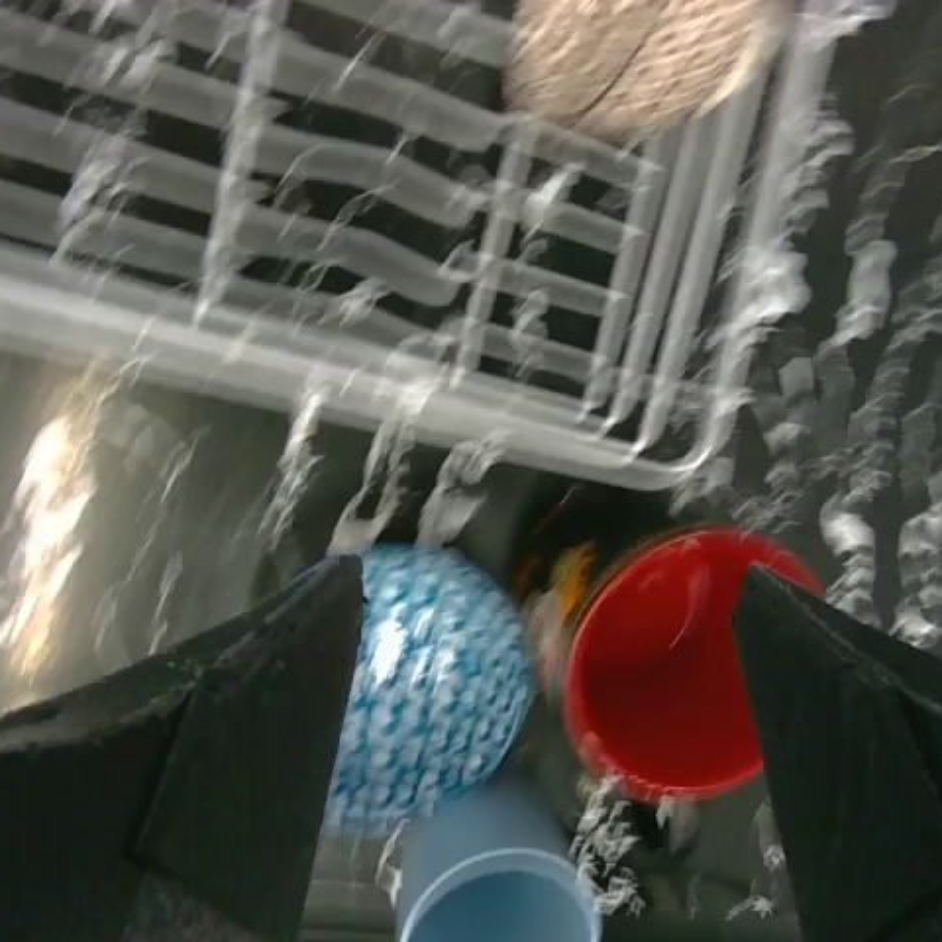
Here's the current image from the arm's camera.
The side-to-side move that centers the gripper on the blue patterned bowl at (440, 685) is 0.043 meters left.
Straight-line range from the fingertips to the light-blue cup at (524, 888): 0.246 meters.
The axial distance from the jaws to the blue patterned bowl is 0.055 meters.
